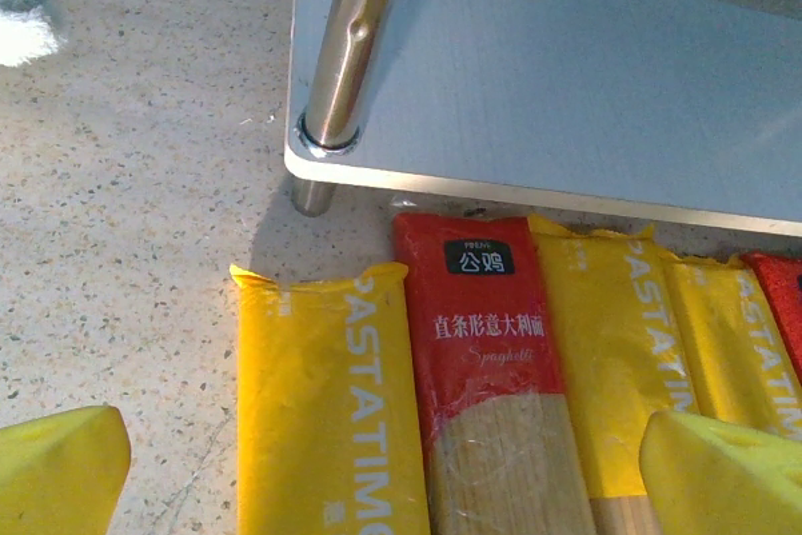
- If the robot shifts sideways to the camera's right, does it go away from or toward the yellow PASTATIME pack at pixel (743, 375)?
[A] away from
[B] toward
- [B] toward
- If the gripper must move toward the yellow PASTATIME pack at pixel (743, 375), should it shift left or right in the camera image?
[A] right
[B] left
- [A] right
